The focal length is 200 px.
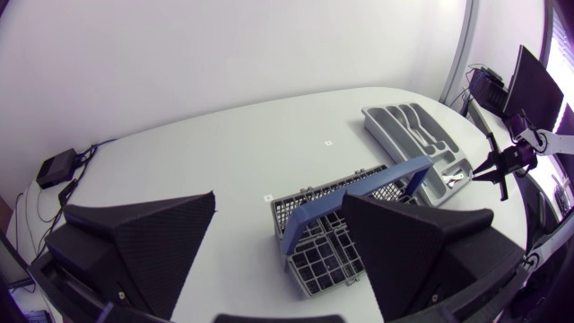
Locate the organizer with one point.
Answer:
(377, 121)

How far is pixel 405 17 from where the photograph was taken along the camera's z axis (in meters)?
0.633

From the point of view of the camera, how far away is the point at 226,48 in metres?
0.540

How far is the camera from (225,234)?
360mm

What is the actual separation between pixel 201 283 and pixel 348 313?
262mm

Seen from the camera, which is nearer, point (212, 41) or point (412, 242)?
point (412, 242)

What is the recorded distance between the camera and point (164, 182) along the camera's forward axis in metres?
0.447

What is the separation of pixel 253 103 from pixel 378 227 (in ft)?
2.223

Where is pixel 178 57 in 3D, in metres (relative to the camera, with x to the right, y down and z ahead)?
(-0.291, -0.258, 0.503)

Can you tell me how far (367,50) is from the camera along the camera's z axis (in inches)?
27.80

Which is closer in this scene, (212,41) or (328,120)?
(212,41)

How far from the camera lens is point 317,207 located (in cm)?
17.5

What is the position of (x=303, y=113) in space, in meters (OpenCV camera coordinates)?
(0.081, -0.107, 0.653)

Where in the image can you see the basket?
(309,202)

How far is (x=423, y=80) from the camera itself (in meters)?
0.953

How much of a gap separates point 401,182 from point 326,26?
0.554 metres

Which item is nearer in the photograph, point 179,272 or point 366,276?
point 179,272

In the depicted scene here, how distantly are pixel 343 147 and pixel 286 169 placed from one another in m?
0.176

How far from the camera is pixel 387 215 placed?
0.064 meters
